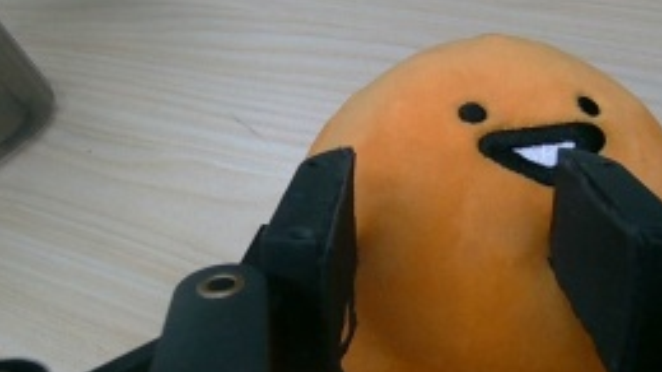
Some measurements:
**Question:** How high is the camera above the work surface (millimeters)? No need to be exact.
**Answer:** 203 mm

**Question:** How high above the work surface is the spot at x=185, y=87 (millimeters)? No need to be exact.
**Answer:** 0 mm

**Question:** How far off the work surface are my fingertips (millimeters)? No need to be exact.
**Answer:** 108 mm

